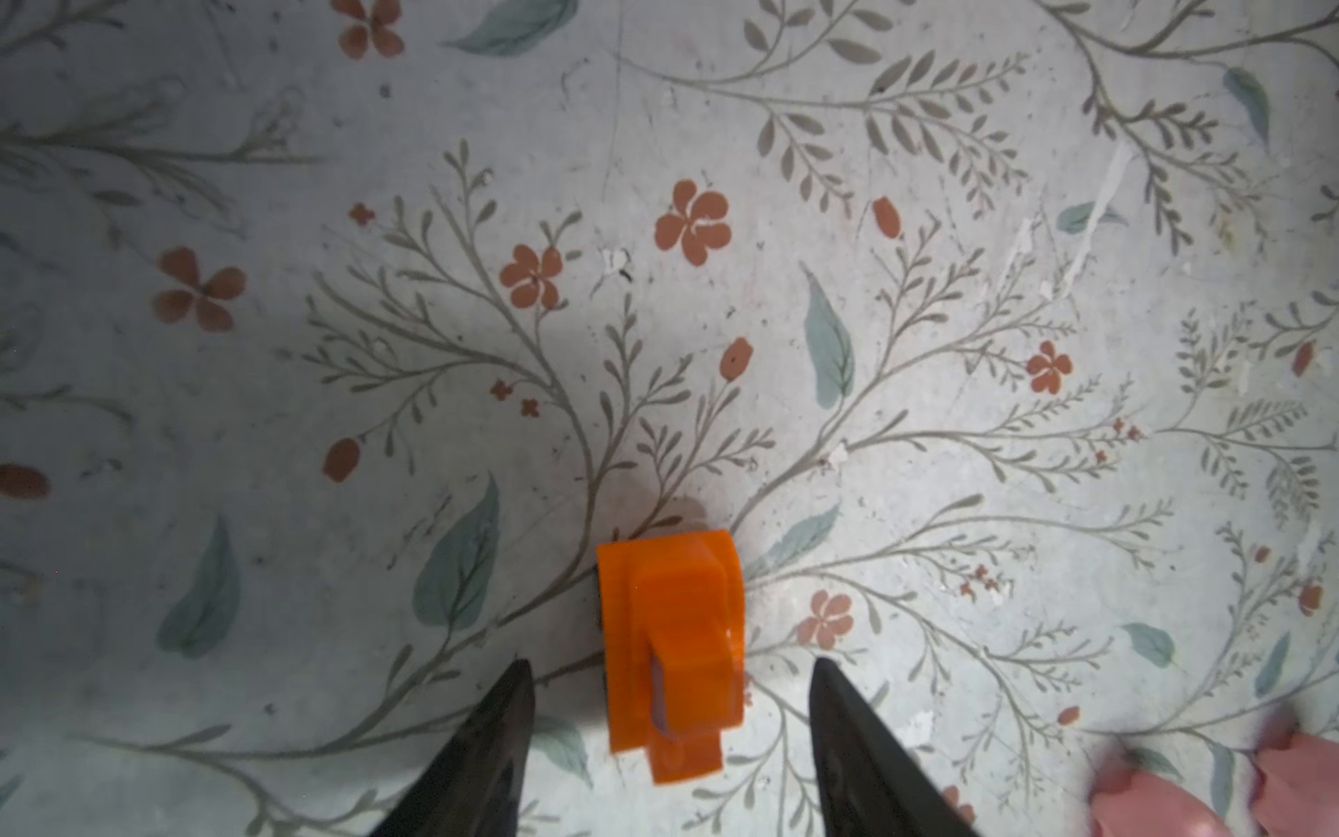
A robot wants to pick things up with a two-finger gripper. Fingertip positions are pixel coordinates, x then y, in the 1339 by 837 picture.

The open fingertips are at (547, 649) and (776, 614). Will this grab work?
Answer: Yes

